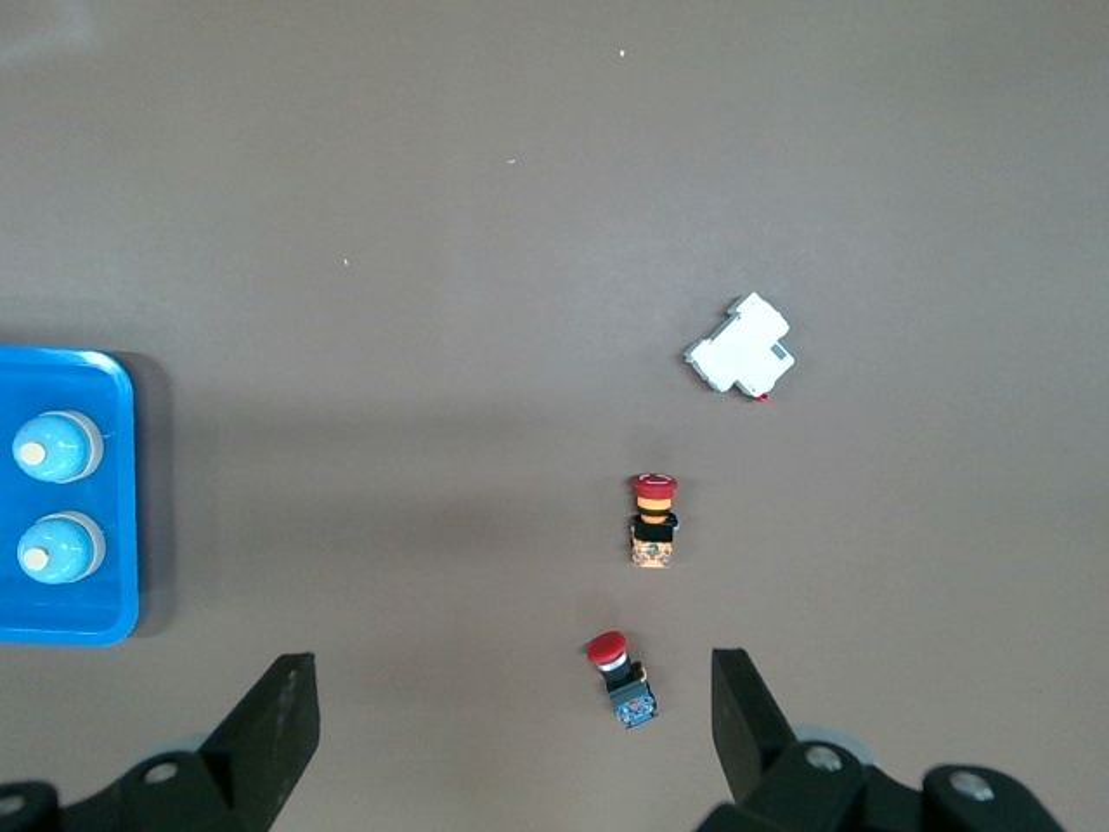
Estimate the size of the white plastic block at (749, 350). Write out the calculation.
Physical size: about 7.9 cm
Edge pixels: (713, 385), (783, 318)
Size in the image = sqrt((783 - 713)^2 + (385 - 318)^2) = 97 px
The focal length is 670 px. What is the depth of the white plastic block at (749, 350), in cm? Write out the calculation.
Distance from the camera = focal length * physical size / size in the image = 670 * 7.9 / 97 = 54.6 cm
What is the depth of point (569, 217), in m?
0.57
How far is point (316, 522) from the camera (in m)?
0.61
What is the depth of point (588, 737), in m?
0.63
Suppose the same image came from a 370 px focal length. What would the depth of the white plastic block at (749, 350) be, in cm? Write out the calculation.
Distance from the camera = focal length * physical size / size in the image = 370 * 7.9 / 97 = 30.1 cm
